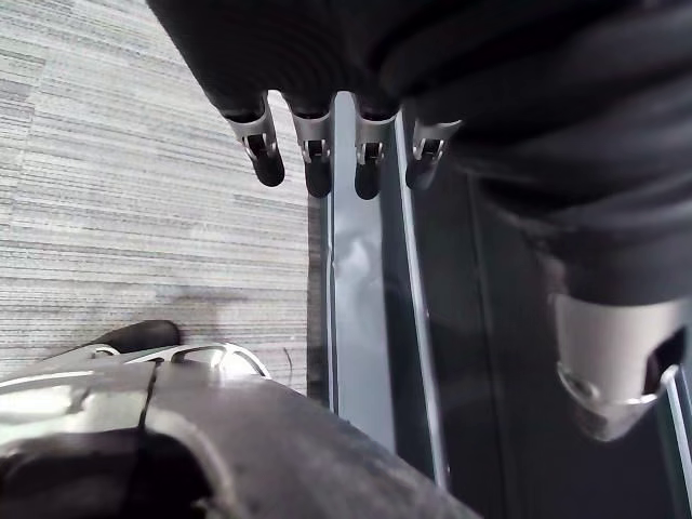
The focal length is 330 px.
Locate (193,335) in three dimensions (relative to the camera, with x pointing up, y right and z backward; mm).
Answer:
(-104, -256, -520)

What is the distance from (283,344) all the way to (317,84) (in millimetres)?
539

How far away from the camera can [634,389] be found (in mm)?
92

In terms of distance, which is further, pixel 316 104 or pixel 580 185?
pixel 316 104

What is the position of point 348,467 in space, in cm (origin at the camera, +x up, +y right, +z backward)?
(-4.8, -0.1, -7.9)

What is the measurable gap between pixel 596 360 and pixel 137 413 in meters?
0.16

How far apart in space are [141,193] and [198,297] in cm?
19.1

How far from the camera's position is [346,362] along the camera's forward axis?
1.605 ft

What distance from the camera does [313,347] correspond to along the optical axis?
0.60 metres

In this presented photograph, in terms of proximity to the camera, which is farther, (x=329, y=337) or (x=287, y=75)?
(x=329, y=337)

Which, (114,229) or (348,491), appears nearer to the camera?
(348,491)

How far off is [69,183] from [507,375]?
2.530ft

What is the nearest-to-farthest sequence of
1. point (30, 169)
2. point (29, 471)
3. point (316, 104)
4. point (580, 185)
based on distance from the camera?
point (580, 185) < point (316, 104) < point (29, 471) < point (30, 169)

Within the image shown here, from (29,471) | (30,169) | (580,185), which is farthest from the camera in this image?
(30,169)

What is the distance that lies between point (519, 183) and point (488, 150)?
0.033 ft

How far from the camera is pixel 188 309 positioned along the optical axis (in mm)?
524

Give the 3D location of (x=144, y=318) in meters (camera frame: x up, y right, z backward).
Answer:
(-0.073, -0.318, -0.497)

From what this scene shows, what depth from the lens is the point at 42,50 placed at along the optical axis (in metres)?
0.51

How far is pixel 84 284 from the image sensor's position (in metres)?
0.47

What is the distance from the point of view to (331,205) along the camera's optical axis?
0.53m

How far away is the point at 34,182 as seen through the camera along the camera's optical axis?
1.545ft

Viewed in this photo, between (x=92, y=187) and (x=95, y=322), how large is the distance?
206 millimetres

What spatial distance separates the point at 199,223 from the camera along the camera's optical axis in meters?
0.56
